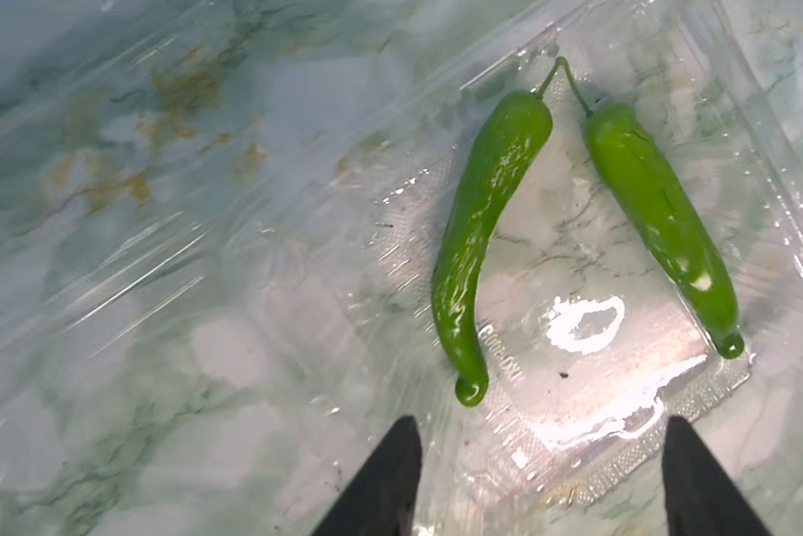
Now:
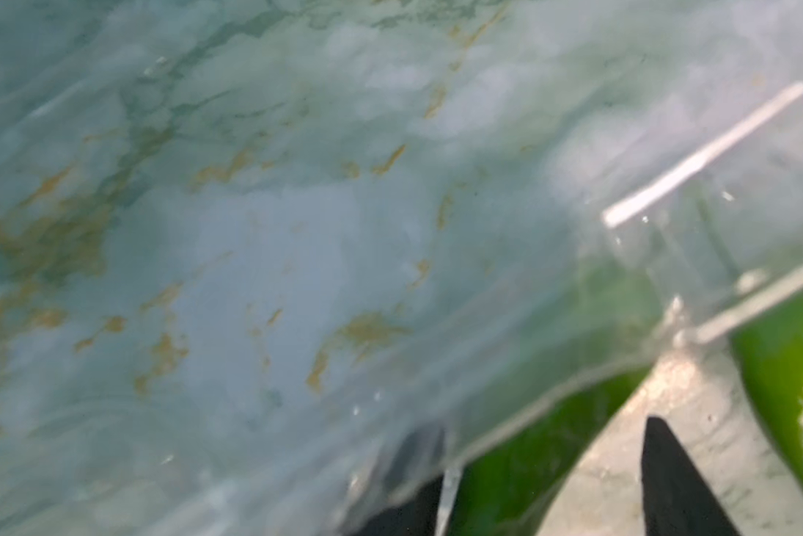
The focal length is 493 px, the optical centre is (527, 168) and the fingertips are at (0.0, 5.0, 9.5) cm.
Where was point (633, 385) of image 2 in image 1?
[530, 155]
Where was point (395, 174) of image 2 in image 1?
[387, 52]
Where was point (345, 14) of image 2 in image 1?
out of view
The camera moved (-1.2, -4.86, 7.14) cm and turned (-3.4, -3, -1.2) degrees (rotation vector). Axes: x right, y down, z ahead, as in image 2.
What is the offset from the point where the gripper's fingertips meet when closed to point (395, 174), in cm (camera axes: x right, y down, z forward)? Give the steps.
Same point in image 1: (387, 52)
Lens distortion: small, but non-square pixels can throw off triangulation
Depth by eye ≈ 9.5 cm
Right of the camera = (x - centre x) · depth / focal length = (395 - 527) · 9.5 / 493 = -2.5 cm
Down from the camera = (y - centre y) · depth / focal length = (174 - 168) · 9.5 / 493 = 0.1 cm
Offset = (right, down, depth) - fingertips = (-2.5, 0.1, 9.5) - (0.0, 5.0, 9.5) = (-2.5, -4.9, 0.0) cm
Between the fingers? no
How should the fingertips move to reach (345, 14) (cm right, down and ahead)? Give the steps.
Same point in image 1: out of view, so can't triangulate
Depth by eye ≈ 9.1 cm
Right of the camera = (x - centre x) · depth / focal length = (345 - 527) · 9.1 / 493 = -3.4 cm
Down from the camera = (y - centre y) · depth / focal length = (14 - 168) · 9.1 / 493 = -2.8 cm
Offset = (right, down, depth) - fingertips = (-3.4, -2.8, 9.1) - (0.0, 5.0, 9.5) = (-3.4, -7.8, -0.4) cm
Between the fingers? no
